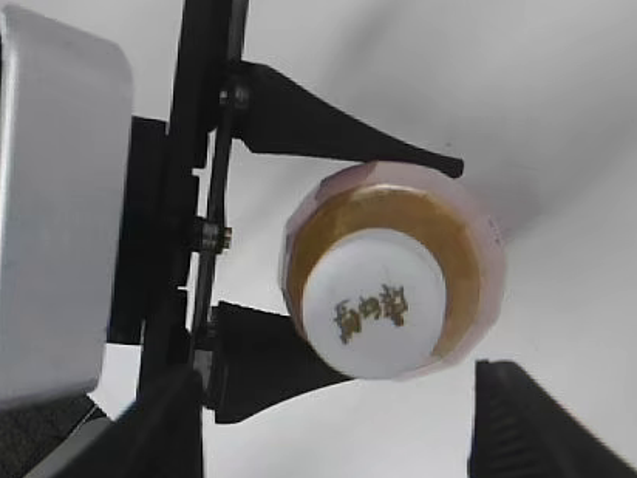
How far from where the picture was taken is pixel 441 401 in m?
0.366

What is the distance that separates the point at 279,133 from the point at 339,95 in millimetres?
146

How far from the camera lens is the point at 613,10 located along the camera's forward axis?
351 millimetres

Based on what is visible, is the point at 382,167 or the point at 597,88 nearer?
the point at 382,167

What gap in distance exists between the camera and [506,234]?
360 millimetres

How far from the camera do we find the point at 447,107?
36.7 cm

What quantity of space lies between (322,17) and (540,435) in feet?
1.058

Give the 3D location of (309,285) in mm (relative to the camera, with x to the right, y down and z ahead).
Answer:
(-2, 11, 176)

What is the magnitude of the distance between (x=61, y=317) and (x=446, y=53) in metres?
0.266

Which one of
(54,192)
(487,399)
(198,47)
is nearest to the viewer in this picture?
(487,399)

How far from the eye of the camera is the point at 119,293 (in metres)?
0.226

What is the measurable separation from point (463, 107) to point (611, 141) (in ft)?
0.231

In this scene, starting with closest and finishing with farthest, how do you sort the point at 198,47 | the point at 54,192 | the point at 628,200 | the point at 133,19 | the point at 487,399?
the point at 487,399 < the point at 54,192 < the point at 198,47 < the point at 628,200 < the point at 133,19

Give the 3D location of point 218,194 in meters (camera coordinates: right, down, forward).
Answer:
(-0.031, -0.014, 0.236)

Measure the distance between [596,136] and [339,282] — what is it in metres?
0.225

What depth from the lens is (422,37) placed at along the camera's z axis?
37.1 centimetres

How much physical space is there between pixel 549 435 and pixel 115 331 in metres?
0.163

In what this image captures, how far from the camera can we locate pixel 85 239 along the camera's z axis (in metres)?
0.154

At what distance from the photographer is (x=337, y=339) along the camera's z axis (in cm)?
17.3

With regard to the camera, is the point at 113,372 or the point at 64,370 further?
the point at 113,372

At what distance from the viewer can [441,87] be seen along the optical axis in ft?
1.209

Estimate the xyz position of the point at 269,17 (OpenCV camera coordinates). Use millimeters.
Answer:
(-24, -112, 390)

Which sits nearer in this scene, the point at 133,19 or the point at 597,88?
the point at 597,88
